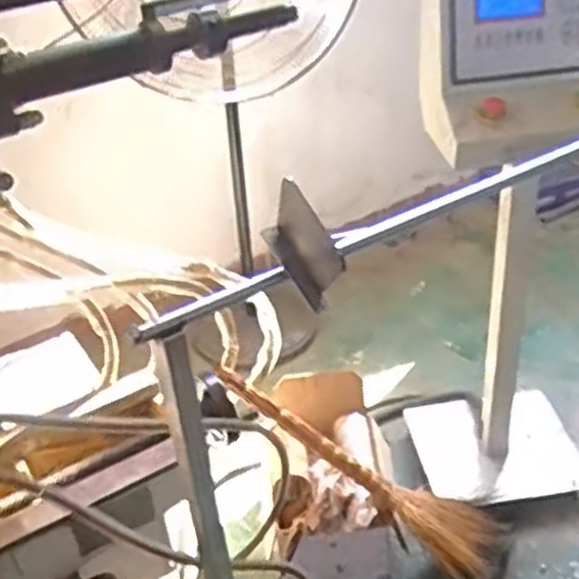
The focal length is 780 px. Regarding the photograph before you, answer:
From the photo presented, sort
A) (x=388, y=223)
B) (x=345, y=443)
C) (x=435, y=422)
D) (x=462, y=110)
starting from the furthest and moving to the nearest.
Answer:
(x=435, y=422)
(x=345, y=443)
(x=462, y=110)
(x=388, y=223)

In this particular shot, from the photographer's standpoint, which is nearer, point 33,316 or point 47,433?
point 47,433

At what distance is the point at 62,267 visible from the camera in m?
1.492

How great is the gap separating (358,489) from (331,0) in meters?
1.088

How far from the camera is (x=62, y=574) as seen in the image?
1.254m

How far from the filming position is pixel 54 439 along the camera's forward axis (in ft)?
4.368

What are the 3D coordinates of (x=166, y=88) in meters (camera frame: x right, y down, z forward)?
(-0.297, -0.485, 1.940)

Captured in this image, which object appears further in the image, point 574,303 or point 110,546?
point 574,303

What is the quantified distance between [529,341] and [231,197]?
1.018 meters

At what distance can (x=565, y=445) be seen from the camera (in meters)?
1.920

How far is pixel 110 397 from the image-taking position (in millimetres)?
1408

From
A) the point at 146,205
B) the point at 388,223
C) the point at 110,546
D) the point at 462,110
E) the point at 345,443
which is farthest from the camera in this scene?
the point at 146,205

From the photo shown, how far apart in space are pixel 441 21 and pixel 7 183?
80.5cm

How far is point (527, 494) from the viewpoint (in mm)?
1894

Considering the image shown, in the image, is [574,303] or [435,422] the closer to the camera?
[435,422]

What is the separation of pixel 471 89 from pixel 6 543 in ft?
3.582

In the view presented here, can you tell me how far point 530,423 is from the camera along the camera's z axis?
6.391ft

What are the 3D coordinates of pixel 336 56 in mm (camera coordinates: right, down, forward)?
(143, -706, 2439)

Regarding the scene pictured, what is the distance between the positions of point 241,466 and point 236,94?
0.947 m

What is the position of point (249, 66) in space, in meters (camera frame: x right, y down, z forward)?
(-0.097, -0.543, 1.965)

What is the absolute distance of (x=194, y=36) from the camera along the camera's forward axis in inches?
44.32

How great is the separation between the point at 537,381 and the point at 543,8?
4.323 feet

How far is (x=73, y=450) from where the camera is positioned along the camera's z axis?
1342mm
